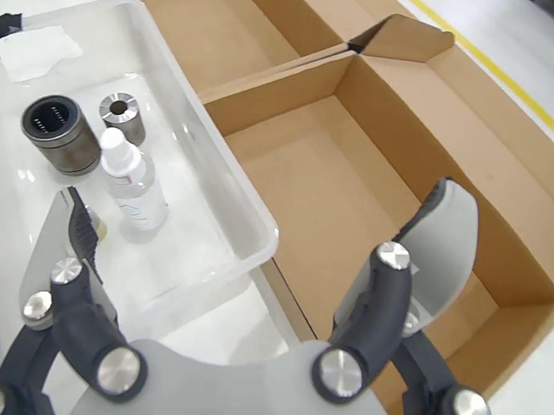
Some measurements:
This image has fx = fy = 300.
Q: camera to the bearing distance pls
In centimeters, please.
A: 25.6
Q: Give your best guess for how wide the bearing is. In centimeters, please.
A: 4.9
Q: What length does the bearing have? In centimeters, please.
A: 8.3
